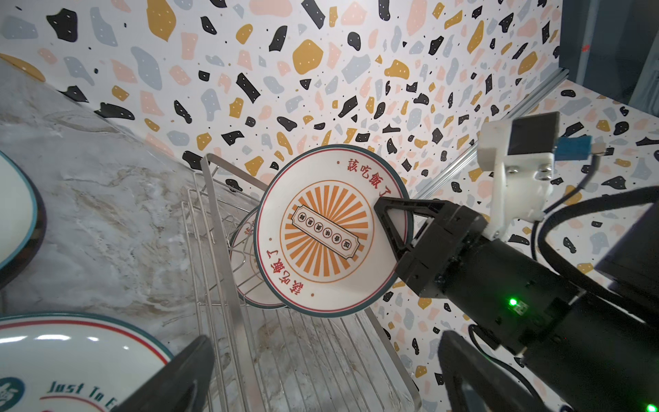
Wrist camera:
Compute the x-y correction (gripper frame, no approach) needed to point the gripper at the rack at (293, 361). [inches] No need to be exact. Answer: It's 2 inches left and 11 inches down.
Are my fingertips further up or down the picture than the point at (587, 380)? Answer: The fingertips are further up in the picture.
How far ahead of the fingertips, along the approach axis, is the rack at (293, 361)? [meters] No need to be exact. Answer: About 0.17 meters, forward only.
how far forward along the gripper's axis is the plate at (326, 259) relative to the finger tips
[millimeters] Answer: 145 millimeters in the pointing direction.
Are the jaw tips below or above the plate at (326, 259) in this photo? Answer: The jaw tips appear below the plate at (326, 259) in the photo.
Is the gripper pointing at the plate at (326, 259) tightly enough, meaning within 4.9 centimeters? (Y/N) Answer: N
